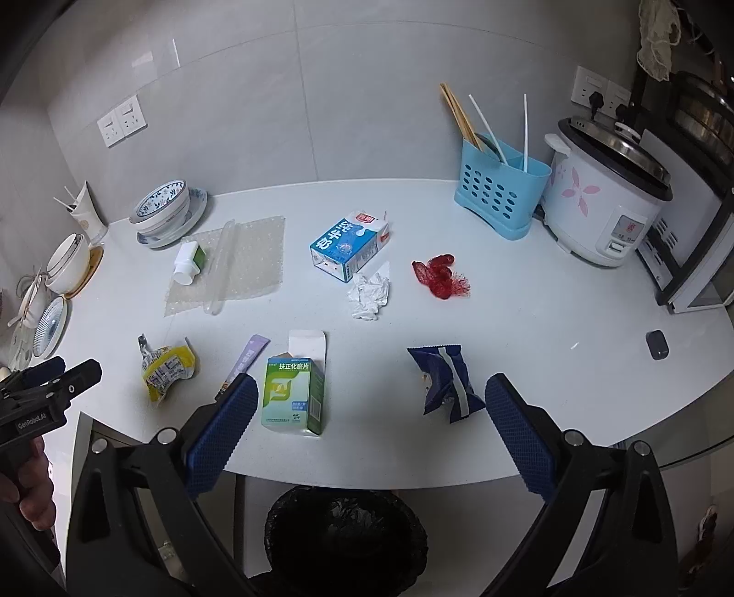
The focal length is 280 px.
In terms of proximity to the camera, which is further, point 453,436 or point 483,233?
point 483,233

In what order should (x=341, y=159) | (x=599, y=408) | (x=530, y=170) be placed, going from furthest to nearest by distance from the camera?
(x=341, y=159), (x=530, y=170), (x=599, y=408)

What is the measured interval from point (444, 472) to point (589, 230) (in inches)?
16.27

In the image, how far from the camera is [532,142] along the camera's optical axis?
449mm

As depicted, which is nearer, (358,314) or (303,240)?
(358,314)

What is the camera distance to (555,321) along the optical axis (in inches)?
13.57

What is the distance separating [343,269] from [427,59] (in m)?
0.389

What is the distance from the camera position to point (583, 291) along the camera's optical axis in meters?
0.374

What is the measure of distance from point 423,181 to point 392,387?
1.414 feet

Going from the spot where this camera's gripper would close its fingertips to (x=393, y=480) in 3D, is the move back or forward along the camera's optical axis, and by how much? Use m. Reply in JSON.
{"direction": "forward", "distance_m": 0.115}

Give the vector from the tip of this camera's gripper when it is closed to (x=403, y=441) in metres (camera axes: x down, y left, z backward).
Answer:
(0.112, -0.029, -0.140)

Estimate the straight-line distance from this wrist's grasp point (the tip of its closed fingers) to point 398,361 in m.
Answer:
0.199

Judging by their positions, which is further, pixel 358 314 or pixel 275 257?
pixel 275 257

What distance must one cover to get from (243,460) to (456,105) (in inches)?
23.41

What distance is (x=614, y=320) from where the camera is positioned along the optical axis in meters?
0.338

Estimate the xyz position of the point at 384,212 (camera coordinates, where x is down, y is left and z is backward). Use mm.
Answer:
(-154, -19, -487)

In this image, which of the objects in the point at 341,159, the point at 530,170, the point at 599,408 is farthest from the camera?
the point at 341,159

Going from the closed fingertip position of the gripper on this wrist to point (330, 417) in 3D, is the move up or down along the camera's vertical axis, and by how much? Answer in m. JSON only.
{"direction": "down", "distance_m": 0.092}

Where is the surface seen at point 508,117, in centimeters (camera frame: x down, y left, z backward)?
(-34.9, -25.7, -41.5)

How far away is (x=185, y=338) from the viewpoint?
13.61 inches

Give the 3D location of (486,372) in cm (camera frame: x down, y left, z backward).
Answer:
(8.7, -13.3, -31.0)

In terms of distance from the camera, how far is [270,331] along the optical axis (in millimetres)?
351

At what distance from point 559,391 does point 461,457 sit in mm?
152

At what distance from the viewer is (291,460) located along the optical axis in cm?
25.6

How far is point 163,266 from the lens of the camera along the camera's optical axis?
0.438 meters

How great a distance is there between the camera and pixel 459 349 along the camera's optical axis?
1.062 feet

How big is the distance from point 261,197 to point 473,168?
426 millimetres
